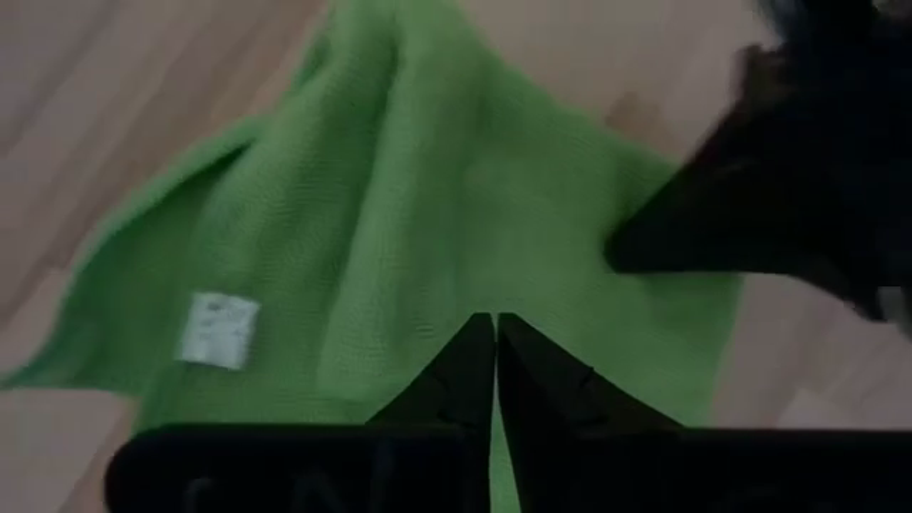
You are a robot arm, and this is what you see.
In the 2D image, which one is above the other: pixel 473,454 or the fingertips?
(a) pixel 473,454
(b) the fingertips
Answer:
b
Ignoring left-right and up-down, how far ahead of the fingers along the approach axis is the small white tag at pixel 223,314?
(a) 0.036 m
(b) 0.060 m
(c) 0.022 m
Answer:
a
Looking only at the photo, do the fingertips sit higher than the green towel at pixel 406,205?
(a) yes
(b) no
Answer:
b
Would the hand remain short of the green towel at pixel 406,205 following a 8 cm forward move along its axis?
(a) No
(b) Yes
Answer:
a
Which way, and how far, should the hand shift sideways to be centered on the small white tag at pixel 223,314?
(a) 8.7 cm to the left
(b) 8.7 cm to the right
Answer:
a
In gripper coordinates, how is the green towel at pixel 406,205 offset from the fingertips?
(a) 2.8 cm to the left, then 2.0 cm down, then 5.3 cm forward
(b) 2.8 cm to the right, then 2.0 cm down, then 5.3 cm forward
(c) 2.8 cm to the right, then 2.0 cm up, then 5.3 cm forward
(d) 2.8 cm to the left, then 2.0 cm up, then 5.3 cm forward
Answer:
d
